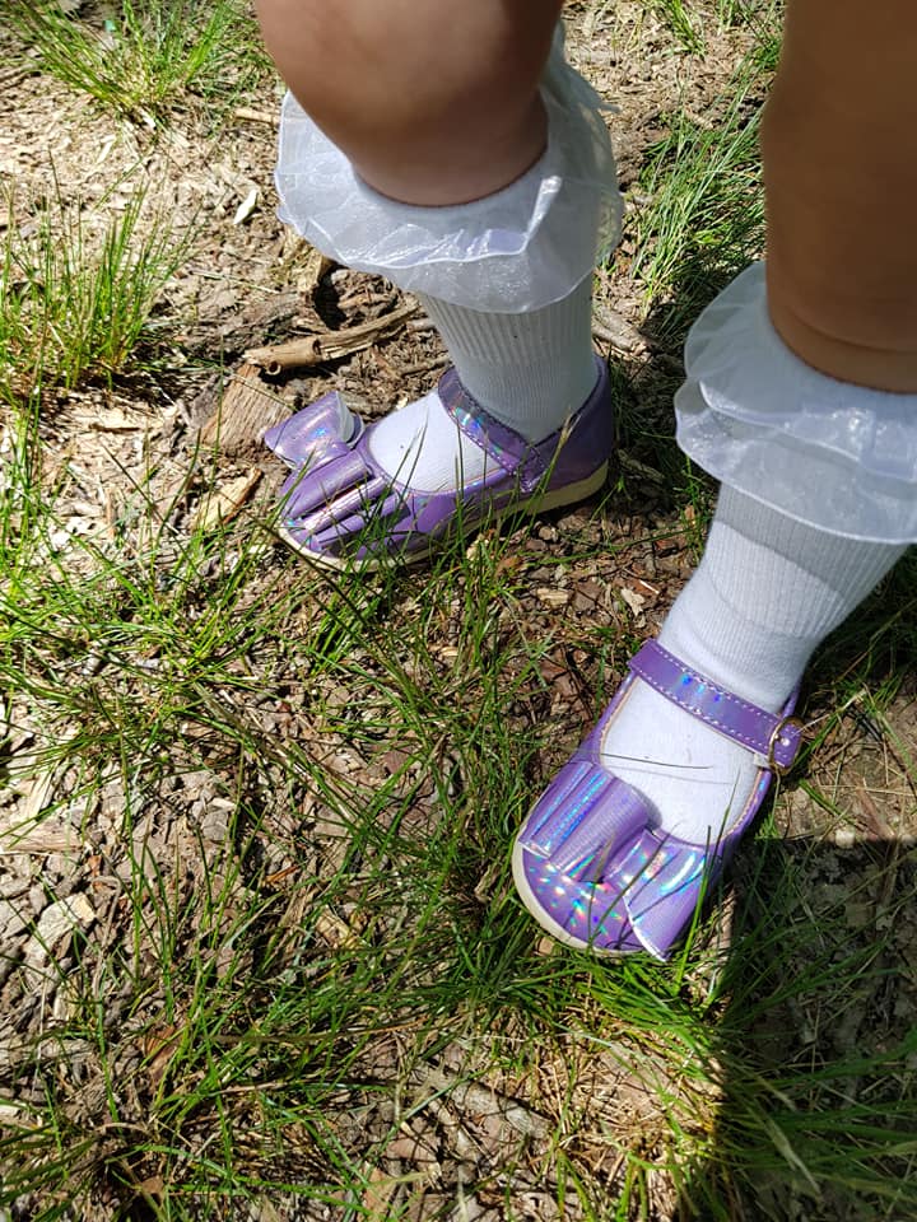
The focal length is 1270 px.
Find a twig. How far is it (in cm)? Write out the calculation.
Pixel: (325, 344)
Opposite edges: (252, 363), (415, 311)
Span in the image = sqrt((415 - 252)^2 + (363 - 311)^2) = 171 px
Physical span ≈ 8.2 cm
Distance from the camera = focal length * physical span / span in the image = 1270 * 8.2 / 171 = 60.9 cm
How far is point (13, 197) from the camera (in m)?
0.66
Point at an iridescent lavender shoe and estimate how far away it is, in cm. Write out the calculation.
Pixel: (413, 516)
Opposite edges: (283, 503), (611, 447)
Span in the image = sqrt((611 - 283)^2 + (503 - 447)^2) = 333 px
Physical span ≈ 13.8 cm
Distance from the camera = focal length * physical span / span in the image = 1270 * 13.8 / 333 = 52.6 cm
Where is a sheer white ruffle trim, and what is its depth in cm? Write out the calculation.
Pixel: (476, 233)
Opposite edges: (280, 218), (619, 205)
Span in the image = sqrt((619 - 280)^2 + (218 - 205)^2) = 339 px
Physical span ≈ 11.1 cm
Distance from the camera = focal length * physical span / span in the image = 1270 * 11.1 / 339 = 41.6 cm
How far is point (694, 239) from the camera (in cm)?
61.5
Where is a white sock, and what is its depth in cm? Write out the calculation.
Pixel: (740, 653)
Opposite edges: (653, 806), (806, 526)
Span in the image = sqrt((806 - 653)^2 + (806 - 526)^2) = 319 px
Physical span ≈ 11.3 cm
Distance from the camera = focal length * physical span / span in the image = 1270 * 11.3 / 319 = 45.0 cm
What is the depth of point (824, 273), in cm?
33.0
